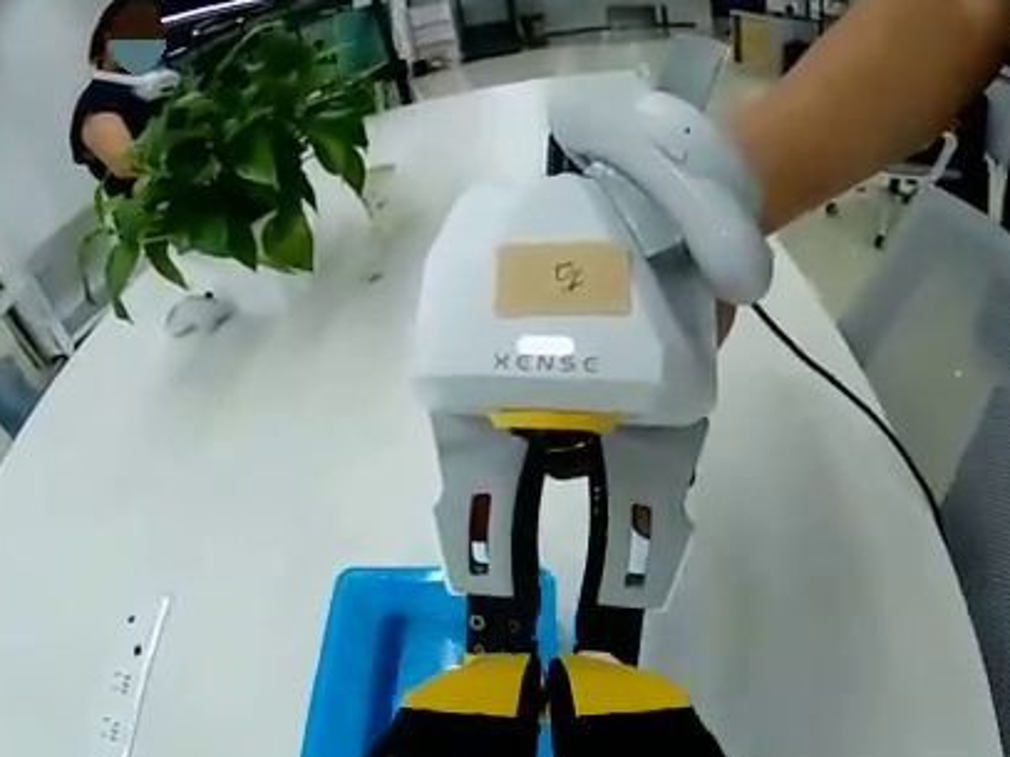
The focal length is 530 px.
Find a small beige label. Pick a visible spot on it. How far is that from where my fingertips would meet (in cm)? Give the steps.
Where the fingertips would meet: at (558, 665), depth ≈ 11.6 cm
Small beige label: at (544, 279), depth ≈ 9.8 cm
Forward = object depth - fingertip depth = 9.8 - 11.6 = -1.8 cm
Right of the fingertips ≈ -0.3 cm
Down from the fingertips ≈ -8.5 cm
Distance = √(forward² + right² + down²) = √((-1.8)² + (-0.3)² + (-8.5)²) = 8.7 cm
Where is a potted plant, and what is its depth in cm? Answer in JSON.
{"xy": [224, 112], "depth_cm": 42.1}
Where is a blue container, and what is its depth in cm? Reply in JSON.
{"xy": [395, 621], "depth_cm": 29.7}
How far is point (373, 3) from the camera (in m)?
1.242
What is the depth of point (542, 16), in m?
4.956
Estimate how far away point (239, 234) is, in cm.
43.9
